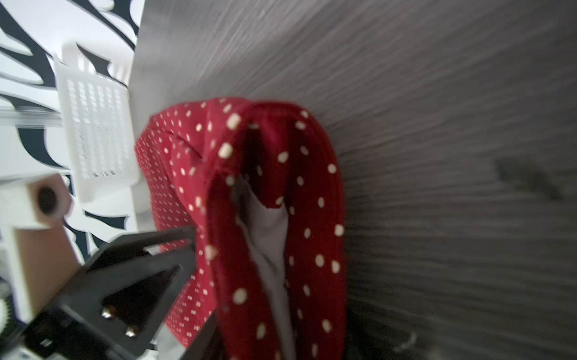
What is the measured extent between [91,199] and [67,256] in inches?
12.51

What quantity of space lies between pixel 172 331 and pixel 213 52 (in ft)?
0.516

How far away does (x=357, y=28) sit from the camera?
0.074m

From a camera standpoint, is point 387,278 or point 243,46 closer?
point 387,278

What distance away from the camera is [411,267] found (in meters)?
0.071

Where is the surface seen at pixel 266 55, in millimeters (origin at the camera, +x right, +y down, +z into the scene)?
(-11, -60, 112)

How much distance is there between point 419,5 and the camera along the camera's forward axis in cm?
6.1

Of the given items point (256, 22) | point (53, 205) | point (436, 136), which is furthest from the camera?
point (53, 205)

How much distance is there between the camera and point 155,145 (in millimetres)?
215

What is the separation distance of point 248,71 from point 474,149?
111 millimetres

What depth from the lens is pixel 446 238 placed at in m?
0.063

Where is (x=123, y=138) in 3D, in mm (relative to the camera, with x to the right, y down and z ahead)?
(-334, -79, 433)

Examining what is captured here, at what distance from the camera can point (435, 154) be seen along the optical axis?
0.062 meters

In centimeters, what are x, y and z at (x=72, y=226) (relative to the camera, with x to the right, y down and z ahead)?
(-62.4, 12.4, 61.3)

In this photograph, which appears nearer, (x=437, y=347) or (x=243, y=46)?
(x=437, y=347)

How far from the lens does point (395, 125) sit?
0.227 ft

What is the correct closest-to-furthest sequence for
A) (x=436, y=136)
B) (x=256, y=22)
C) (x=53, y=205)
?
(x=436, y=136), (x=256, y=22), (x=53, y=205)

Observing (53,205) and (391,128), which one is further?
(53,205)

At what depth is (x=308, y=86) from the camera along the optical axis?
0.306ft

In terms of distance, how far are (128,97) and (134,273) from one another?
445 mm

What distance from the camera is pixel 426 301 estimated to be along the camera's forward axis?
68 mm

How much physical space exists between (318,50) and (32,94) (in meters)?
0.752

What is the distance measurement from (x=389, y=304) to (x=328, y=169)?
50 millimetres
